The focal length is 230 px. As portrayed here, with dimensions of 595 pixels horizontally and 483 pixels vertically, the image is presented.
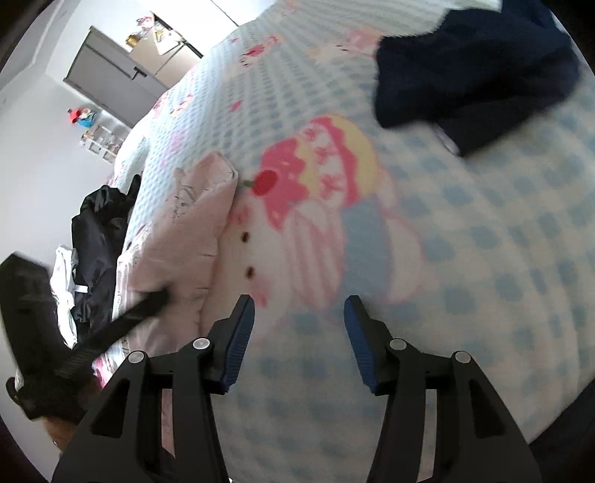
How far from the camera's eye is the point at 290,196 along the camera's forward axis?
179mm

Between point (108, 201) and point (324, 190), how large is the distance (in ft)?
1.871

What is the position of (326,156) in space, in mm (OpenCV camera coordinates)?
(23, -70, 172)

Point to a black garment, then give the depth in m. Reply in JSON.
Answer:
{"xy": [100, 238], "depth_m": 0.383}

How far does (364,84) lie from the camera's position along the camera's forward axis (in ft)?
0.589

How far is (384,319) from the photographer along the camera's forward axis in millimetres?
111

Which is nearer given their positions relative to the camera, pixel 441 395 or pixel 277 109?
pixel 441 395

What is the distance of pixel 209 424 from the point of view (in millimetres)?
40

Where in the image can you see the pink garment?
(193, 230)

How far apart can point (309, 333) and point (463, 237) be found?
105 millimetres

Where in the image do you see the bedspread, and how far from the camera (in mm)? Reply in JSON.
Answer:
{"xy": [465, 242], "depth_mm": 97}

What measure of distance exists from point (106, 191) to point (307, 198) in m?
0.578

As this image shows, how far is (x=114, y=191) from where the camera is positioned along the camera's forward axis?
455mm

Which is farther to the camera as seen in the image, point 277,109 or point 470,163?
point 277,109

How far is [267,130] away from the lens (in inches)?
9.18

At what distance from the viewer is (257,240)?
182 millimetres

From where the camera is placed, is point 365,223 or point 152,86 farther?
point 152,86

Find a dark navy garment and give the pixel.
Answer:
(472, 71)

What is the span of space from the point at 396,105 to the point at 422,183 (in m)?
0.071

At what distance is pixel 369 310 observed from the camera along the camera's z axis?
0.117 metres

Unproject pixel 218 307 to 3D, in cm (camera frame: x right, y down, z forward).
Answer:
(-6.7, 5.3, 18.0)
